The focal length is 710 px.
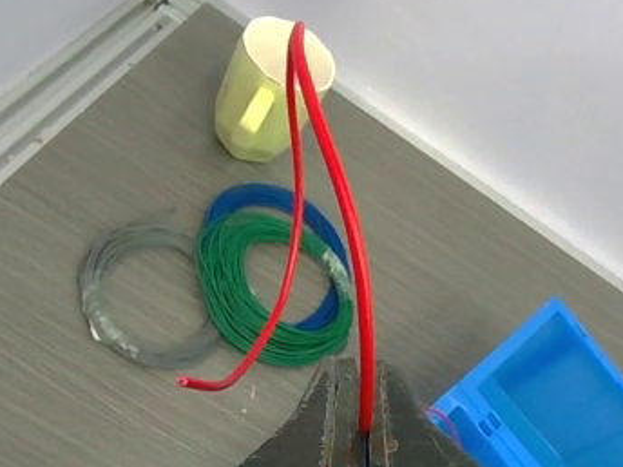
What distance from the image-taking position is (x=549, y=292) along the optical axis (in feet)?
2.449

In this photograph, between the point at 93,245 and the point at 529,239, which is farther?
the point at 529,239

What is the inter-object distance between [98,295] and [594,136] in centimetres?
52.0

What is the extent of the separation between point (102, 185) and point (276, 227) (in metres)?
0.144

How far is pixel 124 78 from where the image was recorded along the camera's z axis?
0.670 m

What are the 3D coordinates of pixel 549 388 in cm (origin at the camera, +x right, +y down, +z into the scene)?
(20.9, 13.6, 60.0)

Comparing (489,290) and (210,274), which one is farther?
(489,290)

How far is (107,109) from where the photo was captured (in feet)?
2.104

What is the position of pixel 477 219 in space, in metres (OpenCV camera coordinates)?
(0.180, -0.014, 0.762)

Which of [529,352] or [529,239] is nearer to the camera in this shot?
[529,352]

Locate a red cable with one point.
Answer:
(343, 203)

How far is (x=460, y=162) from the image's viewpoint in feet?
2.664

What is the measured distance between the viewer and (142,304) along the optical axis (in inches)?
21.51

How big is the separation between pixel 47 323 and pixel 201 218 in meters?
0.158

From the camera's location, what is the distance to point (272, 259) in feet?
2.028

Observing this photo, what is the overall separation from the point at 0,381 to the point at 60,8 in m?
0.339

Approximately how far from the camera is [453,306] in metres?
0.676

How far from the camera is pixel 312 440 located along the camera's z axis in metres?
0.097
